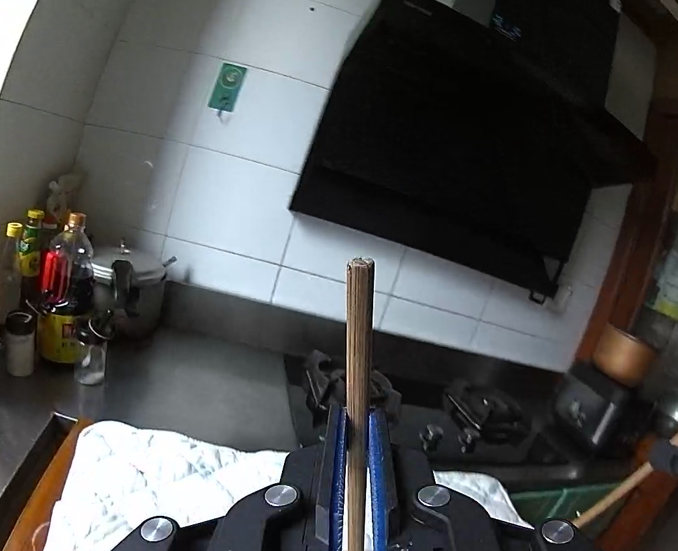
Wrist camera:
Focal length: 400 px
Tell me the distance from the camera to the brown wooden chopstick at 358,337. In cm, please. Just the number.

10.7

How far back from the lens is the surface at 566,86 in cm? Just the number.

78.8

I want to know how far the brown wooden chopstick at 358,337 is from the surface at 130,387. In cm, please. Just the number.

74.3

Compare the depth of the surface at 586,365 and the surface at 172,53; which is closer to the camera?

surface at 172,53

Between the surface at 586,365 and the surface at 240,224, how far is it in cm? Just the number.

114.5

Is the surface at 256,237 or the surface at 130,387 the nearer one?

surface at 130,387

